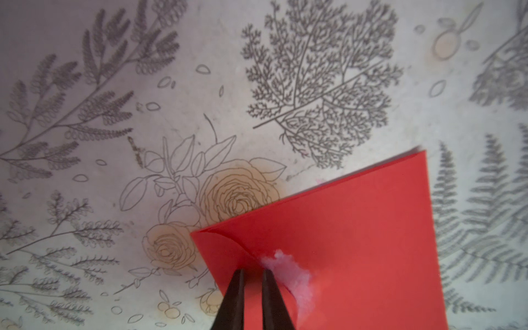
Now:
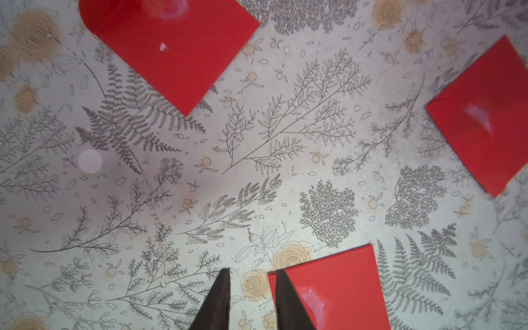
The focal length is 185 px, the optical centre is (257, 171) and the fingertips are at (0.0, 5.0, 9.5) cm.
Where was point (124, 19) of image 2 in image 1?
out of view
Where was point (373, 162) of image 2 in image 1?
out of view
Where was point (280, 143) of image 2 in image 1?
out of view
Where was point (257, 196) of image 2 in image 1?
[131, 51]
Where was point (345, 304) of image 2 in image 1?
[353, 272]
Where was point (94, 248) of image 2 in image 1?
out of view
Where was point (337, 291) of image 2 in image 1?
[337, 251]
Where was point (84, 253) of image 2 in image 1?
out of view
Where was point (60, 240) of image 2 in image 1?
out of view
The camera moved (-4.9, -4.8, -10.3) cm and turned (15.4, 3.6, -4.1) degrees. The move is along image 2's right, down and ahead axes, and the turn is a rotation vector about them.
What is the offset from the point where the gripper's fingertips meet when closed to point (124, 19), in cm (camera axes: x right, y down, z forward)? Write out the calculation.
Same point in image 1: out of view, so can't triangulate
Depth by eye ~ 16.6 cm
Right of the camera ~ -12.0 cm
Down from the camera ~ -12.8 cm
From the fingertips = (right, down, depth) - fingertips = (-12.0, -12.8, 16.6) - (0.0, 5.0, 9.5) = (-12.0, -17.8, 7.1) cm
Between the fingers? no
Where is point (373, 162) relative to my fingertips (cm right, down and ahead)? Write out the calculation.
Same point in image 1: out of view, so can't triangulate
Depth by eye ~ 18.0 cm
Right of the camera = (x - centre x) * depth / focal length = (373 - 257) * 18.0 / 185 = 11.3 cm
Down from the camera = (y - centre y) * depth / focal length = (162 - 171) * 18.0 / 185 = -0.9 cm
From the fingertips = (right, down, depth) - fingertips = (11.3, -0.9, 18.0) - (0.0, 5.0, 9.5) = (11.3, -5.9, 8.5) cm
Between the fingers? no
